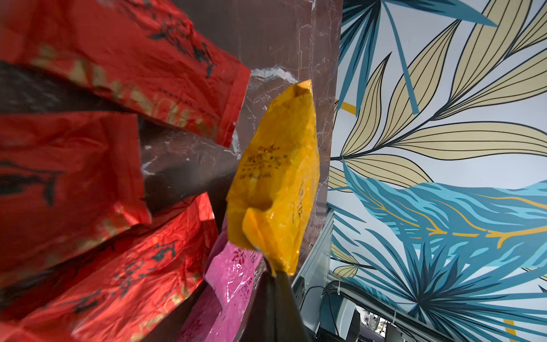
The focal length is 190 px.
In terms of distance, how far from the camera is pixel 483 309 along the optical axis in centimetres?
44.8

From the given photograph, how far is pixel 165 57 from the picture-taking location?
0.293 feet

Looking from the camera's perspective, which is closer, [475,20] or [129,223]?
[129,223]

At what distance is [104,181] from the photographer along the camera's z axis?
0.079 metres

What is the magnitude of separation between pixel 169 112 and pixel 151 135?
0.098ft

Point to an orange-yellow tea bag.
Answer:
(277, 178)

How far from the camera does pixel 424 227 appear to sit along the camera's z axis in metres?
0.444

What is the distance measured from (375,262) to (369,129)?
0.385 m

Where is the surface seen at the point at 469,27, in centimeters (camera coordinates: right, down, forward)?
(29.5, -20.0, 28.6)

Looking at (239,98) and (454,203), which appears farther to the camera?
(454,203)

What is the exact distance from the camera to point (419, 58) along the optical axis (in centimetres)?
33.1

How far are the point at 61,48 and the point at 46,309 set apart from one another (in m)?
0.096

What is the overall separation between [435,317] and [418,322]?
5.6 cm

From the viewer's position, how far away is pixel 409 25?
1.057 ft

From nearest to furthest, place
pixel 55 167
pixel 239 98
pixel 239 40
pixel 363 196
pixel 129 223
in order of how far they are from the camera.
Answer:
pixel 55 167 → pixel 129 223 → pixel 239 98 → pixel 239 40 → pixel 363 196

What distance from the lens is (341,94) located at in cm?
43.1

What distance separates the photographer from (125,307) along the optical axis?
10.0 centimetres

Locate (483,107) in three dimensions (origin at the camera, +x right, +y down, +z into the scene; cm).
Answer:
(34.3, -9.6, 31.0)
